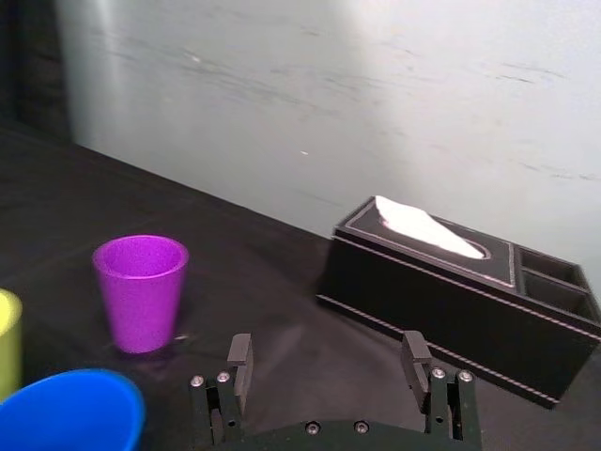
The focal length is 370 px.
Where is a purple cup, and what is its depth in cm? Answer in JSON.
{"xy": [142, 290], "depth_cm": 26.4}
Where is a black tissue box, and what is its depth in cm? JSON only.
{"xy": [451, 290], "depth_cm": 33.0}
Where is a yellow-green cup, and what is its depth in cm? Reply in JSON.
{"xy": [8, 344], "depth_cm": 20.8}
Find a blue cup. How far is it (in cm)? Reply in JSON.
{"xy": [71, 414], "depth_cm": 18.7}
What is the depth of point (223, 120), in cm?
87.6
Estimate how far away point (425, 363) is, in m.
0.161
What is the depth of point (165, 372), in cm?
28.9
